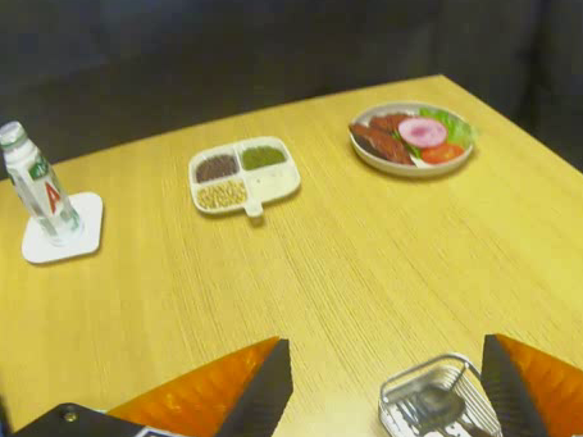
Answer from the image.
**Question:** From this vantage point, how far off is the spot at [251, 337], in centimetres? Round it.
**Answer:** 40

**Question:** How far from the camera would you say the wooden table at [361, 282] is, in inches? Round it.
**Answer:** 17

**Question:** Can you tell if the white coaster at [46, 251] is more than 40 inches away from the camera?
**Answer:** no

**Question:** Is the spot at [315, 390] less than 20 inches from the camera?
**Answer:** yes

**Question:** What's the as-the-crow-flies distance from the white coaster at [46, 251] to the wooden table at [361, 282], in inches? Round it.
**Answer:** 17

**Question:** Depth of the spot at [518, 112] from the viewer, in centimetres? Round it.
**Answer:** 74

